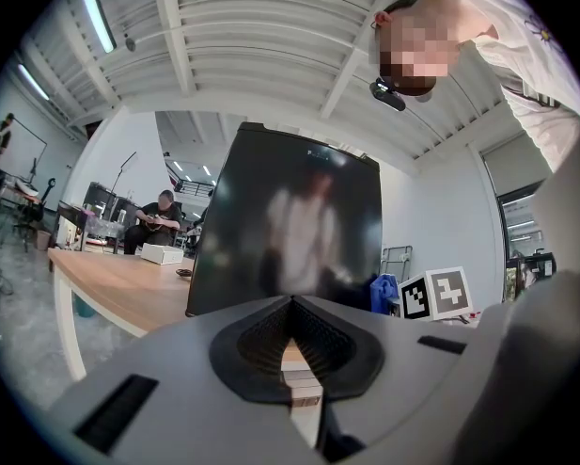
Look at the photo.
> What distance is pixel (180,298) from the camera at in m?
The camera is 0.323 m from pixel (180,298).
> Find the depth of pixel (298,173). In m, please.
Pixel (298,173) sits about 0.296 m away.
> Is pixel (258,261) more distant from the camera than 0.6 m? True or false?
false
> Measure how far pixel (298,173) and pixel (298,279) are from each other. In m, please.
About 0.221 m, straight-line.
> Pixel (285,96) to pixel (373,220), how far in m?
They're about 2.116 m apart.
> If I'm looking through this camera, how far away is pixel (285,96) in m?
The camera is 1.439 m from pixel (285,96).
